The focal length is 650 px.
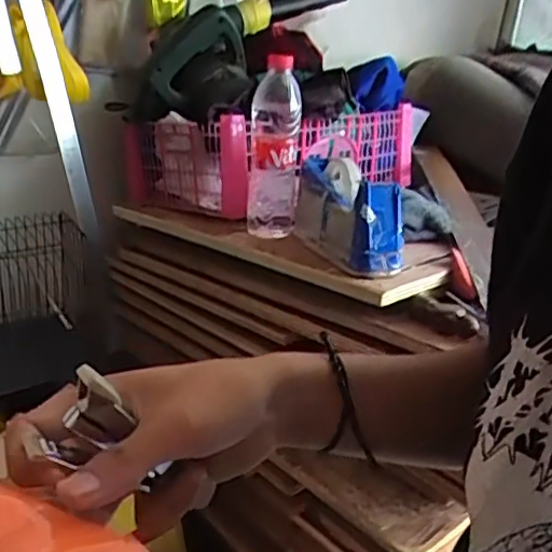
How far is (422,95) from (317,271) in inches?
22.65

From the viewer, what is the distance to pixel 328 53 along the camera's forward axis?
1.162 metres

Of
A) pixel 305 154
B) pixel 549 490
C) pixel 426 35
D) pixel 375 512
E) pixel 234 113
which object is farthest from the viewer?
pixel 426 35

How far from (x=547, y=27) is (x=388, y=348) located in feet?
3.848

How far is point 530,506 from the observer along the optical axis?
0.934 ft

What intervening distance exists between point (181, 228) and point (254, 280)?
0.168m

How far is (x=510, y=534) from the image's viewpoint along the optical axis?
0.932ft

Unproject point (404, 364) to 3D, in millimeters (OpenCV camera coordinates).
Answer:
(76, 52, 386)

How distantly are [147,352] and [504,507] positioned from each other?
0.827 metres

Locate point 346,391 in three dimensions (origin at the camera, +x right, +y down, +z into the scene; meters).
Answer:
(0.039, 0.064, 0.360)

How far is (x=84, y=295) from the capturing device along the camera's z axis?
910 millimetres

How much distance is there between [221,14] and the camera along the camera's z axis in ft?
2.939

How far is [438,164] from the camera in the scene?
1076 millimetres

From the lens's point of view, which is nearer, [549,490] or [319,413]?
[549,490]

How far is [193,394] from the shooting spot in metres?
0.297

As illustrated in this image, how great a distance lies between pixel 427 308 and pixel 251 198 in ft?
0.908

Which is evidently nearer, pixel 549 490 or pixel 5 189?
pixel 549 490

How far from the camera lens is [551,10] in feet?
5.079

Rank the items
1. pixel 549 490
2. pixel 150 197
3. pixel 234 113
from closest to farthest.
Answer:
pixel 549 490
pixel 234 113
pixel 150 197

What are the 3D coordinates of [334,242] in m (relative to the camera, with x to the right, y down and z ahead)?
(0.068, -0.039, 0.760)

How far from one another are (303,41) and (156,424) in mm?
933

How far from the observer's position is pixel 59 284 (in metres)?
0.847

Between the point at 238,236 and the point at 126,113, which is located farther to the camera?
the point at 126,113
